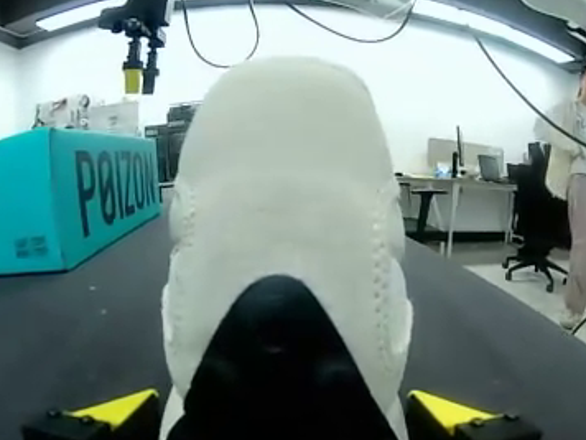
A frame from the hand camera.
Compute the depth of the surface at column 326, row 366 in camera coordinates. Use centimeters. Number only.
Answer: 6.4
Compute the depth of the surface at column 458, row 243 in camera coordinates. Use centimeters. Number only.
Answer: 340.7
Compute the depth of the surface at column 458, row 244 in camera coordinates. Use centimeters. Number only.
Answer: 334.0
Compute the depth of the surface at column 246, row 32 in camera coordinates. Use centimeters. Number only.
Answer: 288.5
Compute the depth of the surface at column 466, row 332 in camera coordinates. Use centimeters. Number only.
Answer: 18.7
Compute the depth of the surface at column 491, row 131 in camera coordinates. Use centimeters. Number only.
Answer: 327.1
